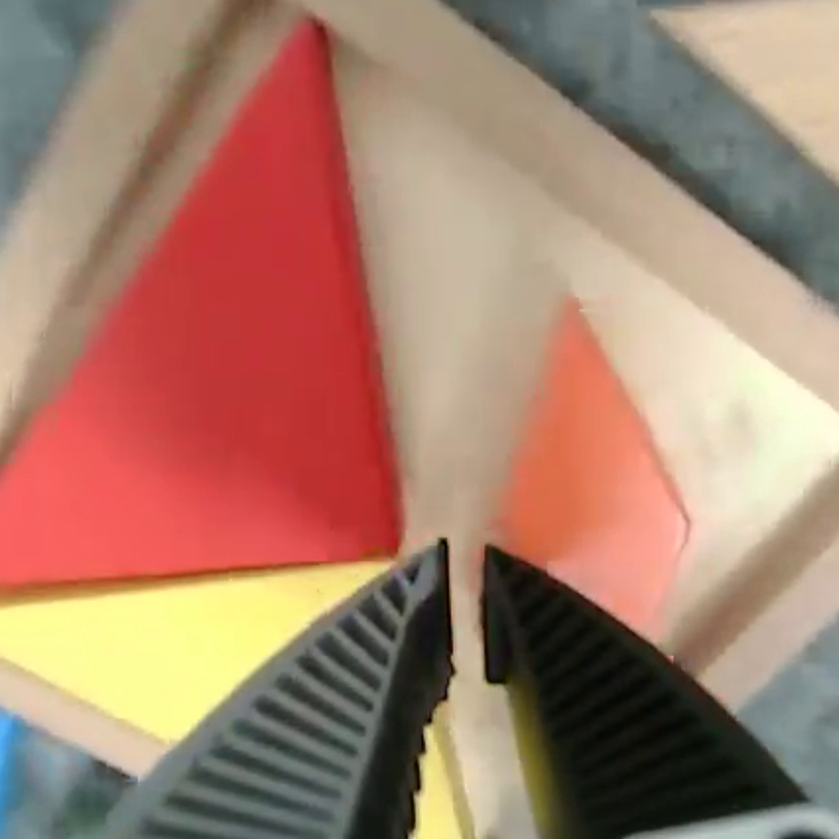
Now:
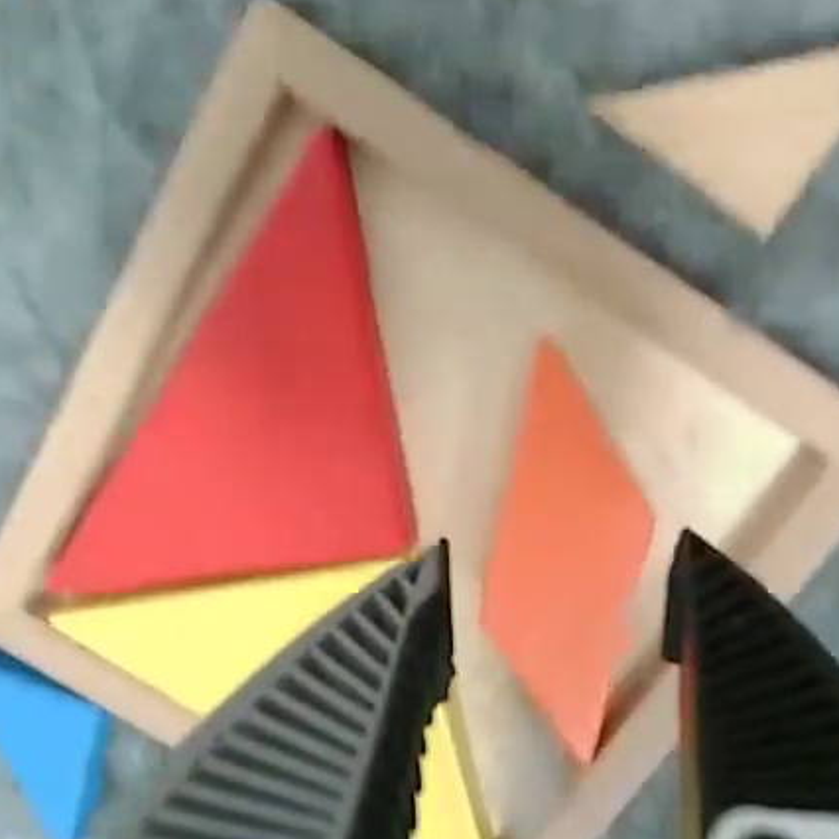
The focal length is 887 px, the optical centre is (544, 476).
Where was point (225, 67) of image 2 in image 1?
out of view
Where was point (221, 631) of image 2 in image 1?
[164, 635]
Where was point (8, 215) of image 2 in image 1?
out of view
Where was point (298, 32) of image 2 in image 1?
out of view
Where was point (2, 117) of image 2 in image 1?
out of view
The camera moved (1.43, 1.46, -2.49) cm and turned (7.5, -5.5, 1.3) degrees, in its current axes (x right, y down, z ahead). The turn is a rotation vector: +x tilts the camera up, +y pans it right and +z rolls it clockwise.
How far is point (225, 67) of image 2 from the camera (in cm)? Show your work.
Same point in image 1: out of view, so can't triangulate
Depth ≈ 12.5 cm
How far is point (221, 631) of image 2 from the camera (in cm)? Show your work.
Same point in image 1: (164, 635)
Lens distortion: small
Without the rotation = (164, 635) rotated by (-7.5, 5.5, -1.3) degrees = (256, 758)
Shift in y = 758 - 631 = 127 px
Pixels from centre = 758 - 476 = 282 px
Depth = (focal length × move down - pixels from centre × move ahead) / shift = (887 × 1.46 - 282 × (-2.49)) / 127 = (1295.02 - (-702.18)) / 127 = 1997.2 / 127 = 15.7 cm
